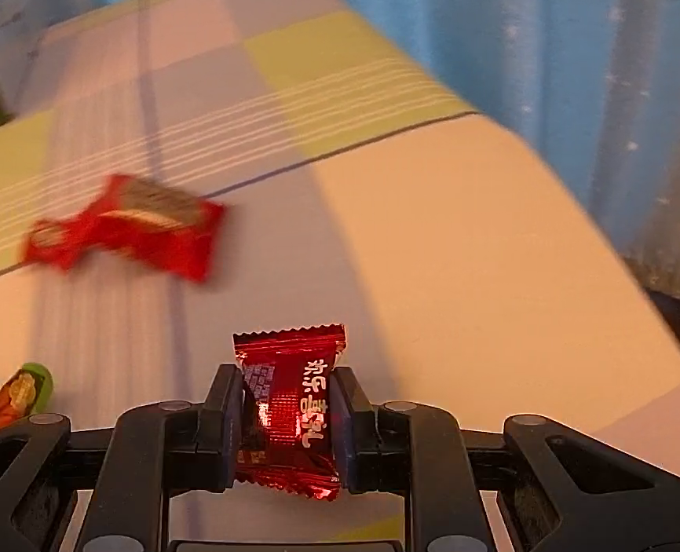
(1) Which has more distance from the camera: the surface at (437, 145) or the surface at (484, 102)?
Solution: the surface at (484, 102)
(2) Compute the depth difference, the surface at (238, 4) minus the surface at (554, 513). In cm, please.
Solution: 39.5 cm
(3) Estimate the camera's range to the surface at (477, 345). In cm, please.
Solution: 20.4 cm
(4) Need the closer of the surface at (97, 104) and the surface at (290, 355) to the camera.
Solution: the surface at (290, 355)
